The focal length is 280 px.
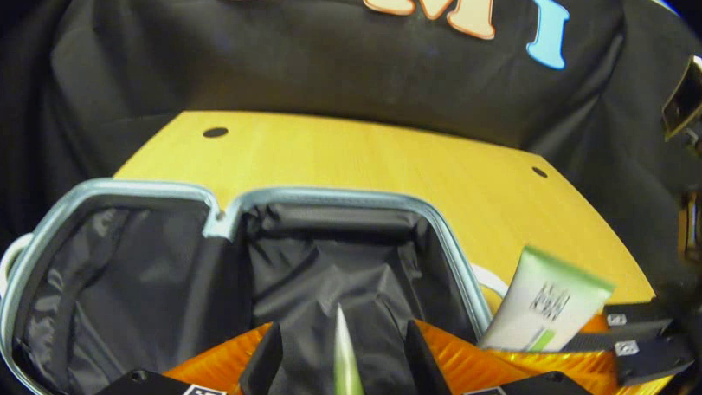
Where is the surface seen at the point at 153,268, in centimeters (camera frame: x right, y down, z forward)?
(-18.5, 7.1, 20.4)

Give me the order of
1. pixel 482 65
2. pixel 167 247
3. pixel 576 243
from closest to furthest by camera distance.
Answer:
pixel 167 247 < pixel 576 243 < pixel 482 65

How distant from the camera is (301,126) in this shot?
1.926 ft

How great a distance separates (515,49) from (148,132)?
0.960m

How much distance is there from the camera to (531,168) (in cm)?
66.7

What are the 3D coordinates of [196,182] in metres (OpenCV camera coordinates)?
(-0.235, -0.030, 0.378)

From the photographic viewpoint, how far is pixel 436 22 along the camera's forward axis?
46.9cm

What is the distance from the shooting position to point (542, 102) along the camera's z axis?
0.619m

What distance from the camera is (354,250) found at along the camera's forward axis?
0.296m

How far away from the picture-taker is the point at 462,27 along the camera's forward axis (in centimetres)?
47.7

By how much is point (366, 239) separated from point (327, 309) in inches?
3.84

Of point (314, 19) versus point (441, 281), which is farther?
point (314, 19)

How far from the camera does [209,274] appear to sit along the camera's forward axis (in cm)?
18.3

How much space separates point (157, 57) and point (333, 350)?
718 millimetres

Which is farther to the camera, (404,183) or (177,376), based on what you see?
(404,183)

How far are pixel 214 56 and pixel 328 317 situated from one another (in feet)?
1.999

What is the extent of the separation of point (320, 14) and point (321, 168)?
0.369 metres

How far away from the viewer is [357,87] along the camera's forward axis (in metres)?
0.579

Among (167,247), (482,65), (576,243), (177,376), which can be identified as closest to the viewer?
(177,376)

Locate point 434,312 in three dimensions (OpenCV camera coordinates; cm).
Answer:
(7.9, 12.1, 23.1)

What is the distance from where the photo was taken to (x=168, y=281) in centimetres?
19.5

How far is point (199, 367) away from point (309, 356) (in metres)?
0.144

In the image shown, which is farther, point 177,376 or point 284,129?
point 284,129
